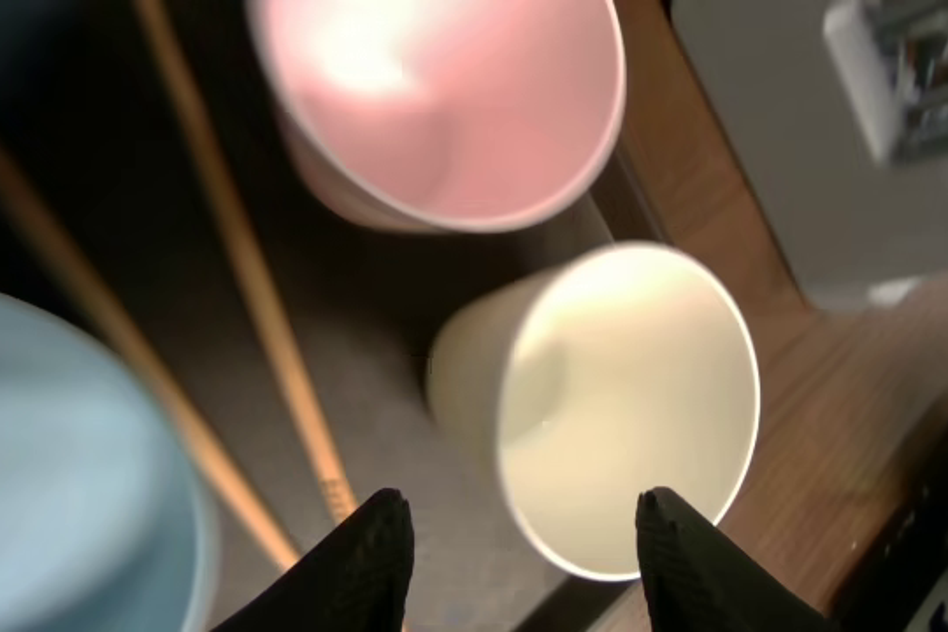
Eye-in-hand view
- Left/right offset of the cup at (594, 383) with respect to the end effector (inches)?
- right 1.1 inches
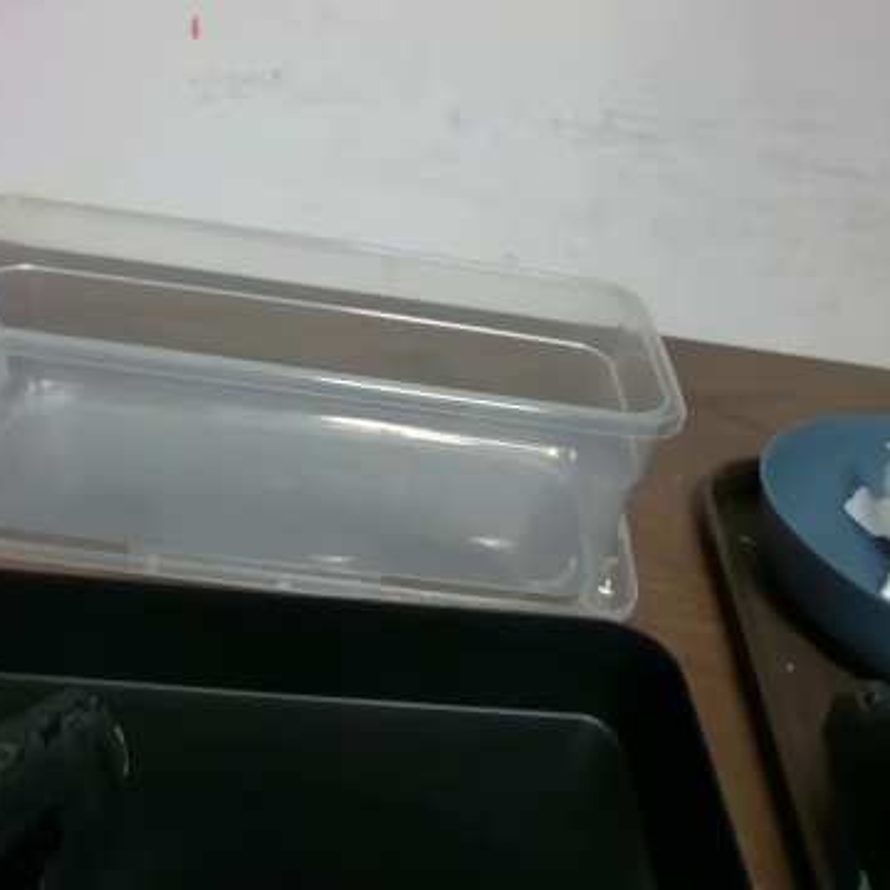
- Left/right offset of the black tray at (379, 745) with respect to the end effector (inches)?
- left 1.1 inches
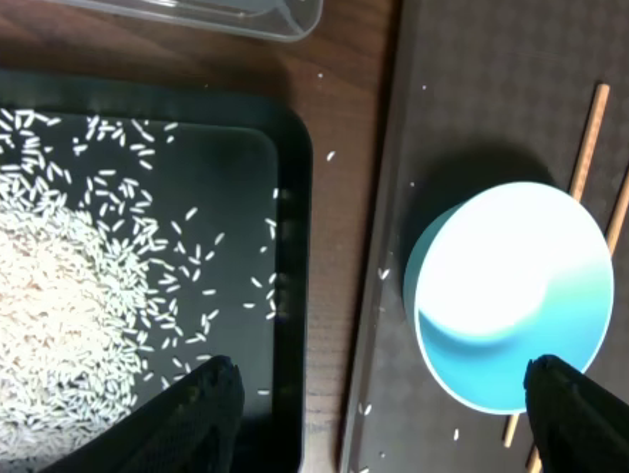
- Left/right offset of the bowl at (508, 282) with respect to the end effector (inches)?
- right 3.1 inches
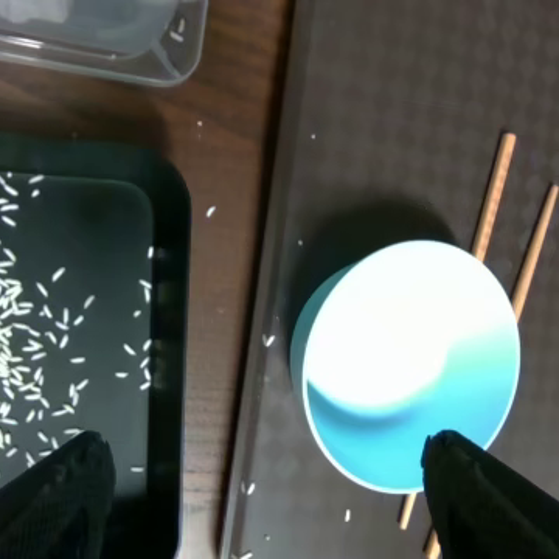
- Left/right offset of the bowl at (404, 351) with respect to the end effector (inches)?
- right 3.1 inches
